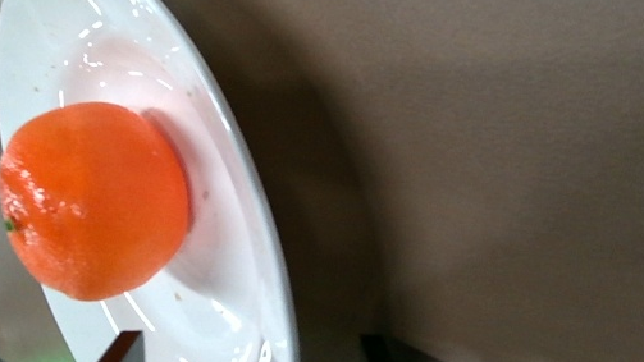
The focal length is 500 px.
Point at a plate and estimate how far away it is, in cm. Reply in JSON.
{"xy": [131, 31], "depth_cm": 18.1}
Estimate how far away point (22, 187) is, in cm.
17.0
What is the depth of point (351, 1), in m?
0.129
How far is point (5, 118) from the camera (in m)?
0.260
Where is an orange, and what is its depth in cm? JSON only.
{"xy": [94, 201], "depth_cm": 16.7}
